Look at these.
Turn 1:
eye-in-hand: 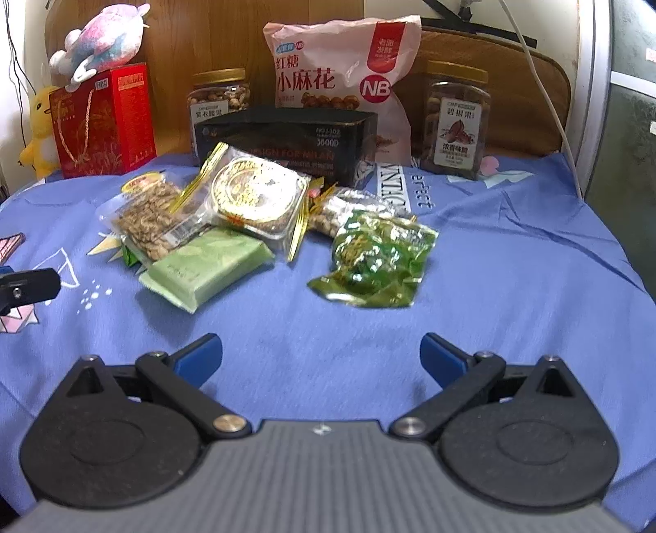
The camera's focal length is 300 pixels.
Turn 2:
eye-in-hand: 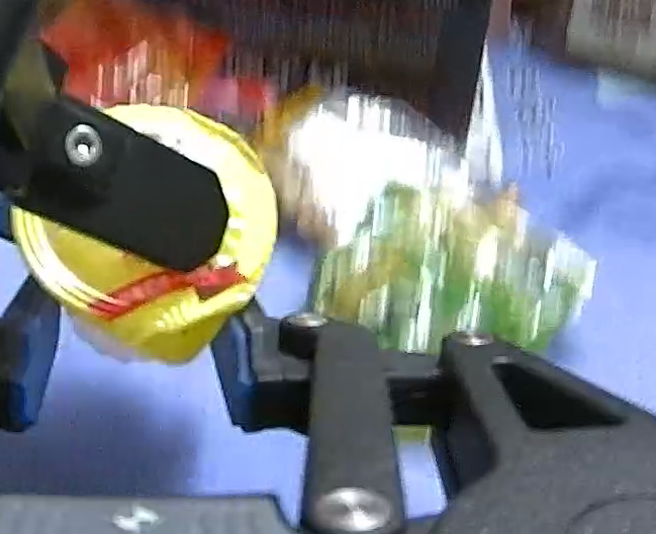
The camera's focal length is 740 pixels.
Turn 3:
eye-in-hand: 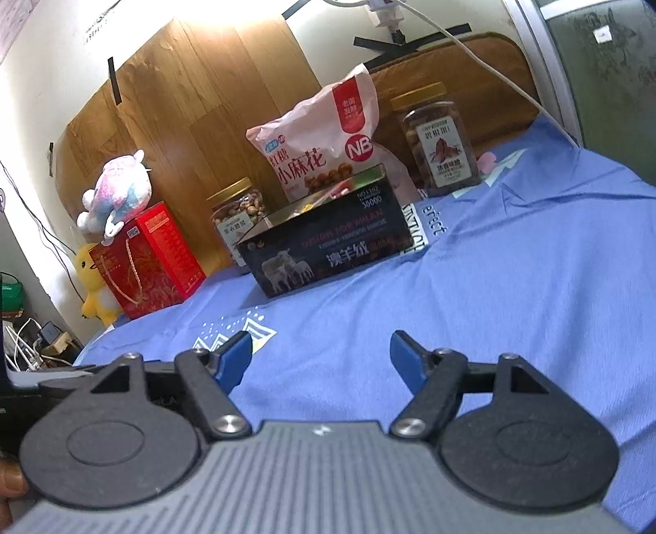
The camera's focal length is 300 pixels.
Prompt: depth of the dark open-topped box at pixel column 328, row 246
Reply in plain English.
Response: It's roughly 14.0 inches from the lens.

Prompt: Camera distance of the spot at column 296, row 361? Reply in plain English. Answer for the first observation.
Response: 6.4 inches.

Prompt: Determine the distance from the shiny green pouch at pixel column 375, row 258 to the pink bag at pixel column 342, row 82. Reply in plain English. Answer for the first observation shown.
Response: ~11.6 inches

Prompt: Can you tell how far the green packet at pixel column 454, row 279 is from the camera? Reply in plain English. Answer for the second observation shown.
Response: About 8.0 inches from the camera.

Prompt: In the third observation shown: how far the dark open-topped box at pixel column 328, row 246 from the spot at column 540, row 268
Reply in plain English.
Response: 9.1 inches

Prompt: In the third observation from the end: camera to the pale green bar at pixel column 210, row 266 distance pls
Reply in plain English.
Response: Around 7.6 inches.

